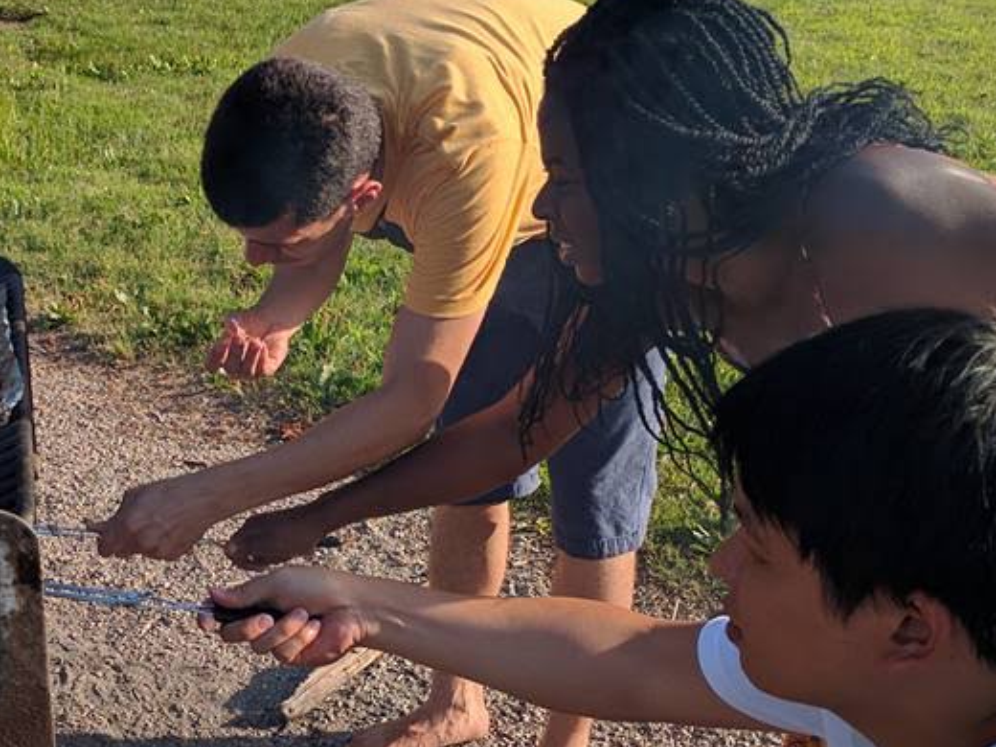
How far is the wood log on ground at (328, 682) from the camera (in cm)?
318.8
